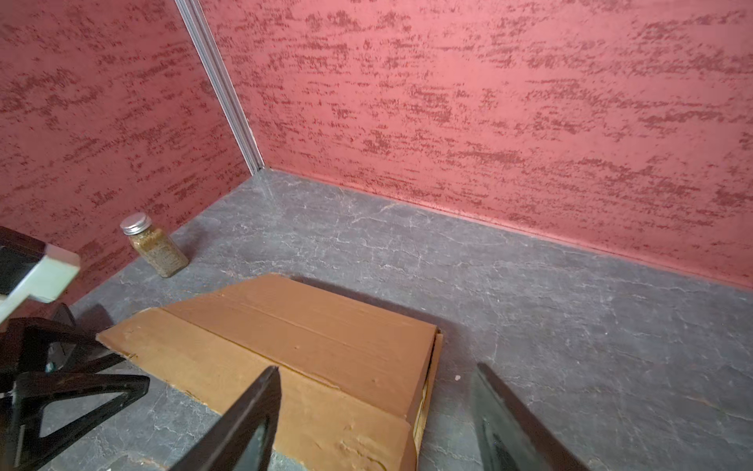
Input: Current distance from fingertips to the box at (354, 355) (centimetres)? Reply in plain English.
Output: The distance from the fingertips to the box is 16.0 centimeters.
